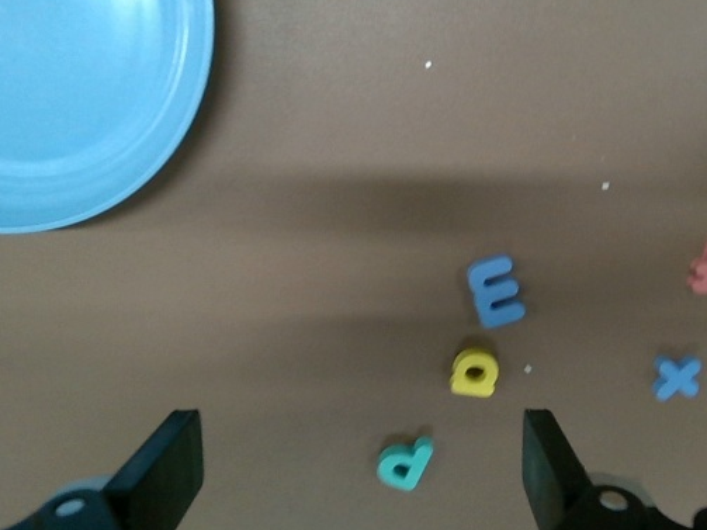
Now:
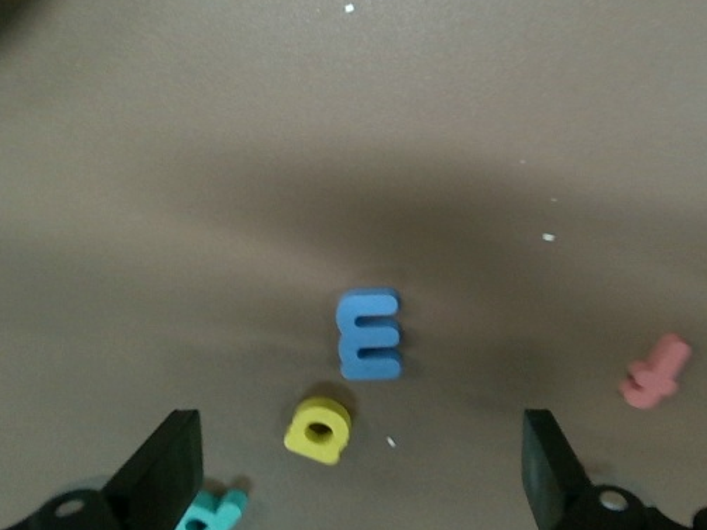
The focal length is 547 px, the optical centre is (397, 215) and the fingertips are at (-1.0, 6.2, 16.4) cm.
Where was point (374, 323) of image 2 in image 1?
[498, 281]
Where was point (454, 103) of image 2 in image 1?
[516, 109]
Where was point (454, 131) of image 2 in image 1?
[520, 129]
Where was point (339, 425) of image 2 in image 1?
[489, 365]
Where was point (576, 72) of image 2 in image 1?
[596, 64]
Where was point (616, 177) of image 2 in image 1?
[643, 130]
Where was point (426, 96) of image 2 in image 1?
[495, 110]
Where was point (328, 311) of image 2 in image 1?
[462, 280]
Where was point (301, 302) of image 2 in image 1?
[441, 279]
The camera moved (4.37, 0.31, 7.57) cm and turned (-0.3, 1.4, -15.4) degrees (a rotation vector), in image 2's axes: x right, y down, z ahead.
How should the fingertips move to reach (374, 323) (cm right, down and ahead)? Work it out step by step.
Same point in image 1: (498, 281)
Lens distortion: small
With the camera's turn undone = (498, 281) rotated by (0.3, -1.4, 15.4) degrees = (464, 300)
Shift in x = 464 − 374 = 90 px
Pixels from centre = 464 − 397 = 67 px
Depth = (focal length × move right − pixels from centre × move ahead) / shift = (547 × 4.37 − 67 × 7.57) / 90 = (2390.39 − 507.19) / 90 = 1883.2 / 90 = 20.9 cm
Right of the camera = (x − centre x) × depth / focal length = (374 − 397) × 20.9 / 547 = -0.9 cm
Down from the camera = (y − centre y) × depth / focal length = (323 − 215) × 20.9 / 547 = 4.1 cm
Offset = (right, down, depth) − fingertips = (-0.9, 4.1, 20.9) − (-1.0, 6.2, 16.4) = (0.1, -2.1, 4.5) cm
Would the fingertips close on that exact spot? no
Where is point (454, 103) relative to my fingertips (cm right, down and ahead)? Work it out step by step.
Same point in image 1: (516, 109)
Lens distortion: small
With the camera's turn undone = (516, 109) rotated by (0.3, -1.4, 15.4) degrees = (526, 140)
Shift in x = 526 − 454 = 72 px
Pixels from centre = 526 − 397 = 129 px
Depth = (focal length × move right − pixels from centre × move ahead) / shift = (547 × 4.37 − 129 × 7.57) / 72 = (2390.39 − 976.53) / 72 = 1413.86 / 72 = 19.6 cm
Right of the camera = (x − centre x) × depth / focal length = (454 − 397) × 19.6 / 547 = 2.0 cm
Down from the camera = (y − centre y) × depth / focal length = (103 − 215) × 19.6 / 547 = -4.0 cm
Offset = (right, down, depth) − fingertips = (2.0, -4.0, 19.6) − (-1.0, 6.2, 16.4) = (3.0, -10.2, 3.2) cm
Would the fingertips close on that exact spot? no
